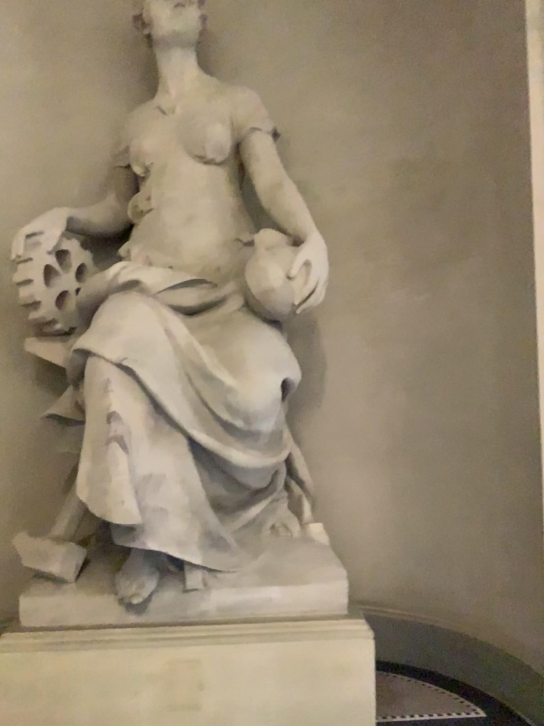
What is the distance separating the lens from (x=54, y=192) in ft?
12.0

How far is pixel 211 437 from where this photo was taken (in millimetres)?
2649

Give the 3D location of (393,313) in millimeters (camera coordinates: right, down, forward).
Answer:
(677, -279, 3598)

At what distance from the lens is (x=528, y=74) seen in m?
2.91

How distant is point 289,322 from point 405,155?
1122 millimetres

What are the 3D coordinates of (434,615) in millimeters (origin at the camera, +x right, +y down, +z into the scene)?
(864, 1336, 3412)

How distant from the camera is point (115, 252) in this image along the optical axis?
11.9 feet

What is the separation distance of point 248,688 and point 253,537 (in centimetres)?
64

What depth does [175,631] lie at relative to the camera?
2679mm

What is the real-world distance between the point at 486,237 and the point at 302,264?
110 centimetres

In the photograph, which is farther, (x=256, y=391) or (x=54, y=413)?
(x=54, y=413)

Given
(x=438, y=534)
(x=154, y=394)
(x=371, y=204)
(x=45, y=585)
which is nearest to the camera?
(x=154, y=394)

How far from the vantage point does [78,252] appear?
317cm

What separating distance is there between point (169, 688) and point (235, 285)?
171 centimetres

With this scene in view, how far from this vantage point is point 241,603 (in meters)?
2.76

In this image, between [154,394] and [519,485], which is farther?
[519,485]

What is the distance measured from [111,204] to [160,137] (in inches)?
22.7

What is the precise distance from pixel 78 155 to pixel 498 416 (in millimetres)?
2722

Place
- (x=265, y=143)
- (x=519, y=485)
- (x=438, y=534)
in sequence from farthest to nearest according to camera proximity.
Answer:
(x=438, y=534) → (x=265, y=143) → (x=519, y=485)

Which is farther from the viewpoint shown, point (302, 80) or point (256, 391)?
point (302, 80)

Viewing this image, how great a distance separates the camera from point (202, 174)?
3.15 m

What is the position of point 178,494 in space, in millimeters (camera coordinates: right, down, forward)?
(-380, 534, 2611)

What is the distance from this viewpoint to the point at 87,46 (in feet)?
12.3
